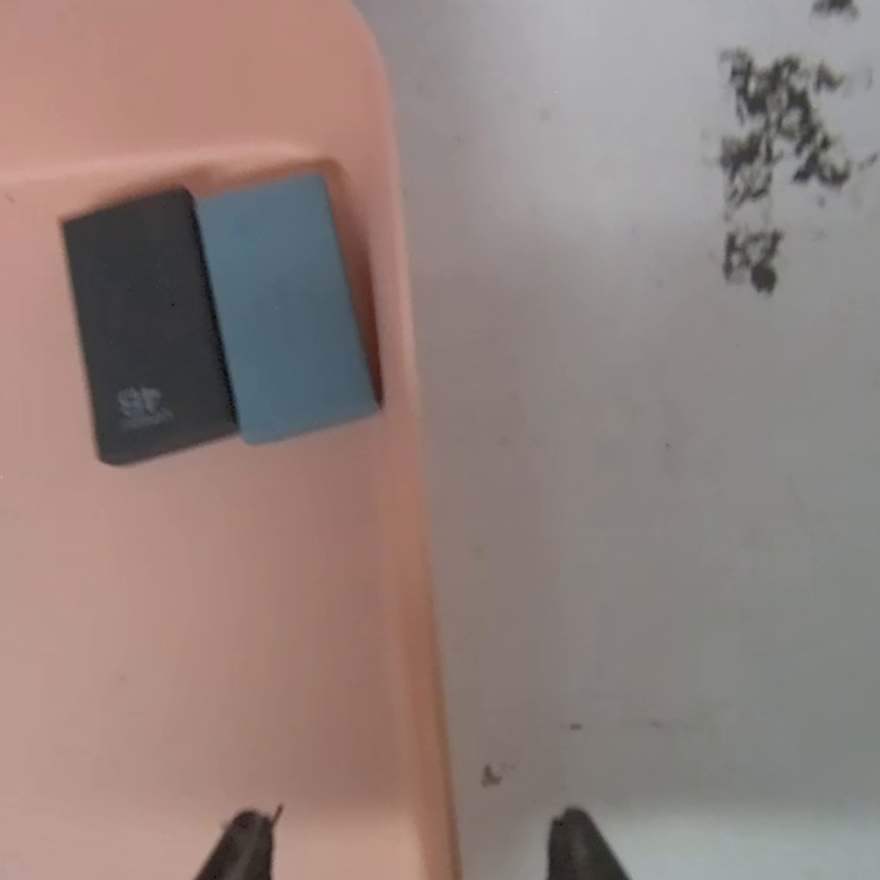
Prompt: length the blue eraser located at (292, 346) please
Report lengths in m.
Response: 0.044

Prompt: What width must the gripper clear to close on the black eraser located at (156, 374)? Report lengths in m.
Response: 0.024

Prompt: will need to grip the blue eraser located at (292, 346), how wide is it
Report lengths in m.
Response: 0.024

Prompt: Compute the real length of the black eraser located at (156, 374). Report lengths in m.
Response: 0.045

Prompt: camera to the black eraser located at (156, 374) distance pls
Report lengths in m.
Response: 0.136

